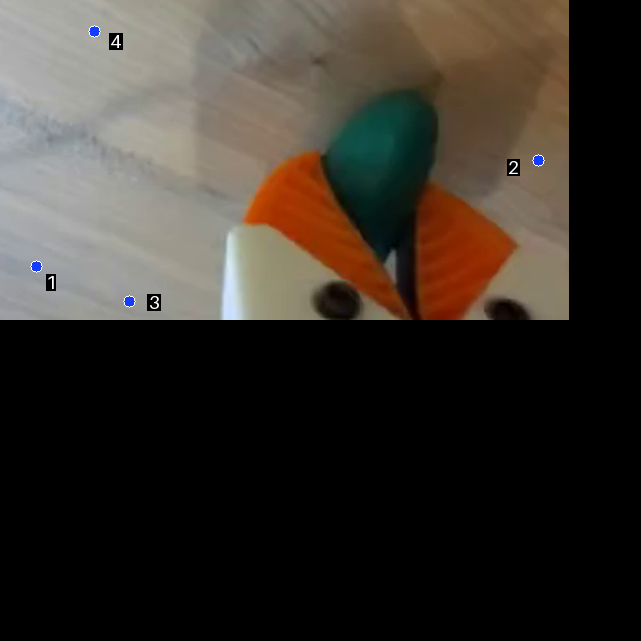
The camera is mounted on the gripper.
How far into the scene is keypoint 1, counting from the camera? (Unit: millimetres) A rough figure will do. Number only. 239
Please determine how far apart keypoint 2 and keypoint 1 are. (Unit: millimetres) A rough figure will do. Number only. 196
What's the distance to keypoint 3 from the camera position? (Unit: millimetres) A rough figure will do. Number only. 257
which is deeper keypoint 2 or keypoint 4 keypoint 2
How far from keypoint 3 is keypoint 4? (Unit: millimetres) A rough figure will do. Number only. 134
